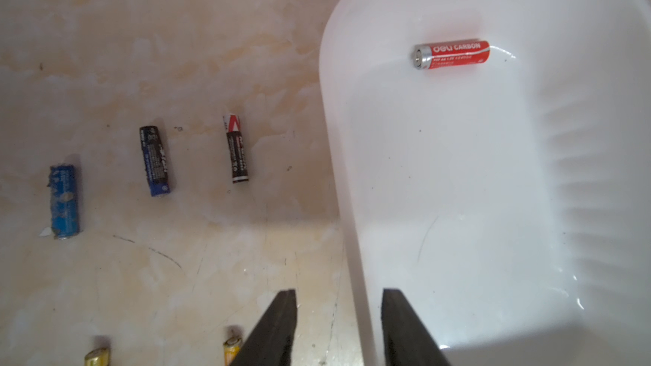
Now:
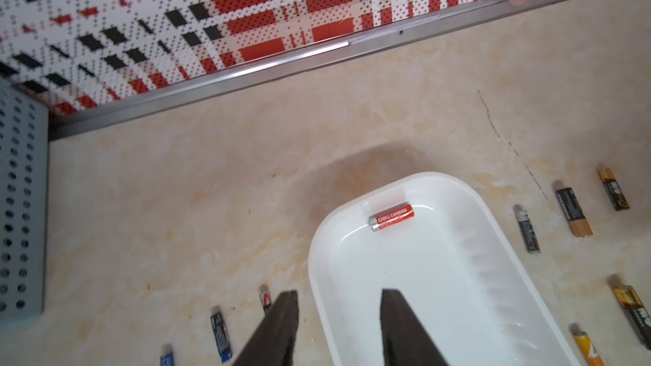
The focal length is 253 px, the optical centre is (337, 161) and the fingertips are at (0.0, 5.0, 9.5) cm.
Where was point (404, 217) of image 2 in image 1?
[471, 58]
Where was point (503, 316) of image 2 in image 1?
[574, 223]
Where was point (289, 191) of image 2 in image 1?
out of view
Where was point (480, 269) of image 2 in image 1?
[564, 156]
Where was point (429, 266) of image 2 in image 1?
[488, 137]
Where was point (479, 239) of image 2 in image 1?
[584, 109]
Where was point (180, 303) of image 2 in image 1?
[94, 102]
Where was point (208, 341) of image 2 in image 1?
[133, 164]
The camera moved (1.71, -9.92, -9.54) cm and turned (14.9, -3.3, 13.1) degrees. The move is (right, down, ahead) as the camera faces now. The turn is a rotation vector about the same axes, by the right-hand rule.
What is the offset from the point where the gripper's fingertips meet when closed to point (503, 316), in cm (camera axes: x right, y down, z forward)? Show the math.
In image 1: (574, 223)
Lens distortion: small
Corrected for the turn = (574, 223) rotated by (-14.9, 3.3, -13.1) degrees = (640, 237)
Disparity in x = 640 - 503 = 137 px
Pixels from centre = 640 - 337 = 303 px
Depth = (focal length * move right - pixels from centre * move ahead) / disparity = (253 * 1.71 - 303 * (-9.54)) / 137 = (432.63 - (-2890.62)) / 137 = 3323.25 / 137 = 24.3 cm
Right of the camera ≈ 16.1 cm
Down from the camera ≈ 14.1 cm
From the fingertips = (right, down, depth) - fingertips = (16.1, 14.1, 24.3) - (0.0, 5.0, 9.5) = (16.1, 9.1, 14.8) cm
Between the fingers? no
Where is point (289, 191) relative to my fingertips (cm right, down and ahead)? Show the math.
In image 1: out of view, so can't triangulate
Depth ≈ 30.9 cm
Right of the camera ≈ -5.9 cm
Down from the camera ≈ 3.5 cm
From the fingertips = (right, down, depth) - fingertips = (-5.9, 3.5, 30.9) - (0.0, 5.0, 9.5) = (-5.9, -1.5, 21.4) cm
Between the fingers? no
